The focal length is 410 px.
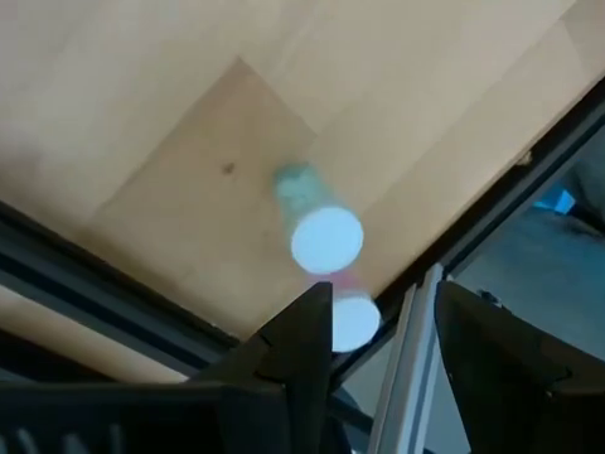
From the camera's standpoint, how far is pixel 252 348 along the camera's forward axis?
69 millimetres

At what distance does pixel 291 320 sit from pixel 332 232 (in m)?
0.071

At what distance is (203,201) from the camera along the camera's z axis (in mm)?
193

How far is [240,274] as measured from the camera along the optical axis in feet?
0.698

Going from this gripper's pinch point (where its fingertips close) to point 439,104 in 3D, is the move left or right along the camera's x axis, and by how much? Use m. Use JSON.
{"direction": "right", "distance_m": 0.046}

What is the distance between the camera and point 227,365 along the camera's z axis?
64 millimetres

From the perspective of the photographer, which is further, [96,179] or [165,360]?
[165,360]

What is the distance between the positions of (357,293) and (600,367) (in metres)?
0.107

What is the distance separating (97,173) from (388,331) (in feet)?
0.562

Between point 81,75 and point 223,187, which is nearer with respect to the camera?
point 81,75

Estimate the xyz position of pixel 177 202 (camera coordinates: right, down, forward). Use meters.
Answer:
(-0.056, -0.011, 0.191)

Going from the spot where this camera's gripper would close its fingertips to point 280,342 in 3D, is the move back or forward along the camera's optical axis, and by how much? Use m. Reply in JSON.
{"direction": "back", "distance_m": 0.037}

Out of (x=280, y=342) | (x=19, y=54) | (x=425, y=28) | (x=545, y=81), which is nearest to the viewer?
(x=280, y=342)

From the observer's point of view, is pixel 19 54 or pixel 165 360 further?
pixel 165 360

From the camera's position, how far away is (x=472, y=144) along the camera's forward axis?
209 millimetres

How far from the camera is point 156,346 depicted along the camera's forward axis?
0.200 metres

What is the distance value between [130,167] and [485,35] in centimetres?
17.3

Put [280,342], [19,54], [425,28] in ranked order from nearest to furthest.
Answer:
[280,342] → [19,54] → [425,28]

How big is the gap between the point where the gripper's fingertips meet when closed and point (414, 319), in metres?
0.125

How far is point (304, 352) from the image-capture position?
0.228 feet

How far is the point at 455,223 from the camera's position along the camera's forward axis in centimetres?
23.2

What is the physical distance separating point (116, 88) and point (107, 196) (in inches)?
1.79

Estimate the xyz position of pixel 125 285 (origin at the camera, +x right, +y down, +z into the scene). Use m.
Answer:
(-0.080, 0.027, 0.195)

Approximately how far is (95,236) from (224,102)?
8.3 centimetres

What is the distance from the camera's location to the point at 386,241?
22.3cm

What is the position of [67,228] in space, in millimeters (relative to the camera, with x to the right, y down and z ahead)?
(-101, 1, 187)

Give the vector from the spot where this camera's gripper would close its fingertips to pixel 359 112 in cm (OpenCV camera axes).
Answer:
(0.6, -7.4, 8.3)
